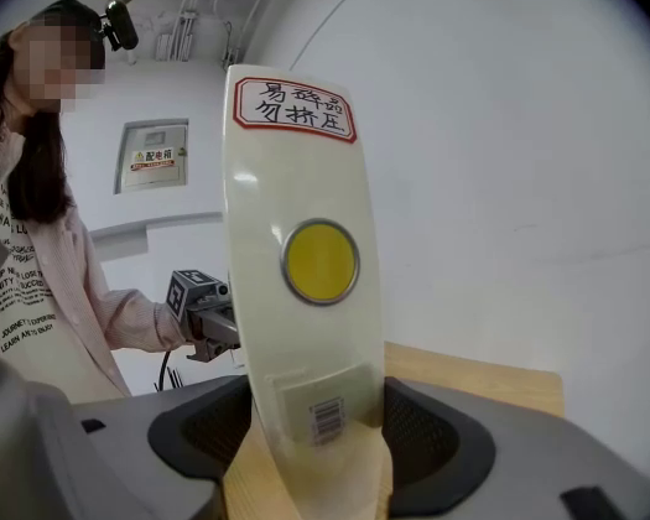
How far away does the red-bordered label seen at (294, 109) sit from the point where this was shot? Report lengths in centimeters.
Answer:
about 7.1 cm
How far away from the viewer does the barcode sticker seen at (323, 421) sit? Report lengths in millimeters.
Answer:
about 62 mm
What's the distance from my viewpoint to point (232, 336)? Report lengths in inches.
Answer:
about 7.5 in
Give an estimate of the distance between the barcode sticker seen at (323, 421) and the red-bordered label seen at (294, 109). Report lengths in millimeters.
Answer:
about 135 mm
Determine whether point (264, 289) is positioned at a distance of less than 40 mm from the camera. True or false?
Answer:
false
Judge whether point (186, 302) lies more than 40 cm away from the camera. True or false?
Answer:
false
